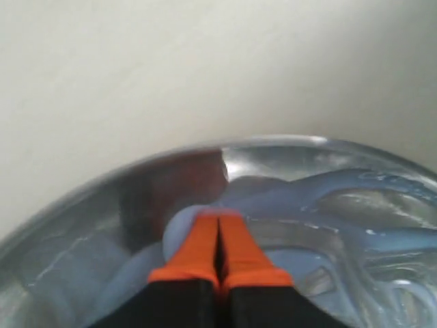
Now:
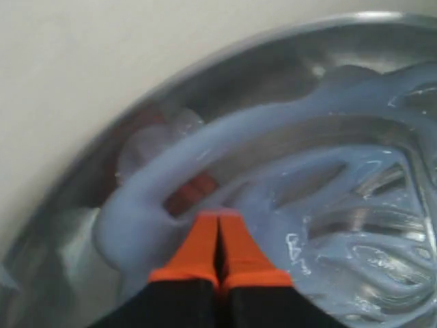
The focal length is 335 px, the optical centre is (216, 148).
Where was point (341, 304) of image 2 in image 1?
out of view
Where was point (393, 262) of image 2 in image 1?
out of view
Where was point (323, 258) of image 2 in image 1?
out of view
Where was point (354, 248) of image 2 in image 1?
out of view
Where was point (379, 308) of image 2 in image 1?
out of view
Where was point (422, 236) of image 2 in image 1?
out of view
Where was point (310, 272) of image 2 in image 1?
out of view
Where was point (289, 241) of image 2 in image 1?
out of view
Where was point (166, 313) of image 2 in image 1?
on the gripper
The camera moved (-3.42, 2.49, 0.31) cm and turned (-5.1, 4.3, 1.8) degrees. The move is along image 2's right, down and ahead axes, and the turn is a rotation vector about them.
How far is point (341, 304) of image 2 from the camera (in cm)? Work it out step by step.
Same point in image 1: out of view, so can't triangulate
Depth: about 13.5 cm
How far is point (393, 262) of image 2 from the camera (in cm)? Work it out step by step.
Same point in image 1: out of view, so can't triangulate
Depth: about 13.9 cm
